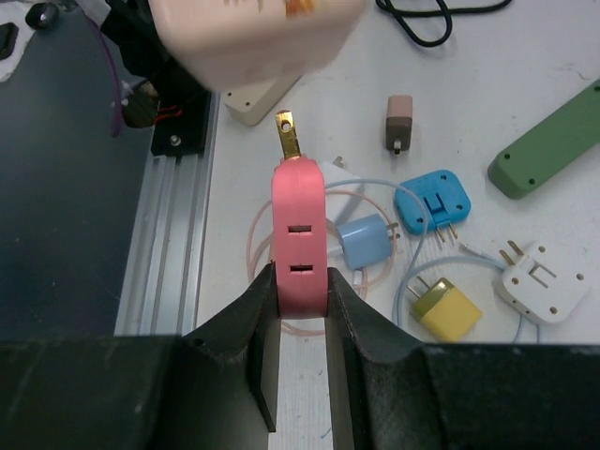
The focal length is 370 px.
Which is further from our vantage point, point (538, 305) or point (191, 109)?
point (191, 109)

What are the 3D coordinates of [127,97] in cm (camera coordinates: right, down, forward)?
(-25.6, -18.9, 52.0)

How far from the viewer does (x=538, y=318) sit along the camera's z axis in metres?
0.30

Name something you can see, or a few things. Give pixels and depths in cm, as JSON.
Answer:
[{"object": "blue plug", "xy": [431, 202], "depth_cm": 36.1}, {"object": "socket", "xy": [253, 37], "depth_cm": 9.3}, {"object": "light blue charger", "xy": [366, 239], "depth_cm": 33.3}]

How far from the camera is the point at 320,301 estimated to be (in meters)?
0.10

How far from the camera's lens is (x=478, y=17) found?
464 millimetres

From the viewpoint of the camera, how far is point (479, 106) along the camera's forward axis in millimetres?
411

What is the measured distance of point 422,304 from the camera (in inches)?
12.38

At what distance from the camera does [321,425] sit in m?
0.07

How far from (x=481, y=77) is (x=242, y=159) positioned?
0.30 metres

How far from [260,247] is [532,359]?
0.37 m

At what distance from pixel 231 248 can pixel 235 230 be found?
0.073ft

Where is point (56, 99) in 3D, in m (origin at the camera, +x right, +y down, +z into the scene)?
(-0.383, -0.200, 0.556)

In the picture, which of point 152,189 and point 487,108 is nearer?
point 487,108

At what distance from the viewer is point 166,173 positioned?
45.5cm

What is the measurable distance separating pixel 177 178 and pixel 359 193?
231 millimetres

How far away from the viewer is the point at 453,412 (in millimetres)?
30

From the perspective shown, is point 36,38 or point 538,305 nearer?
point 538,305
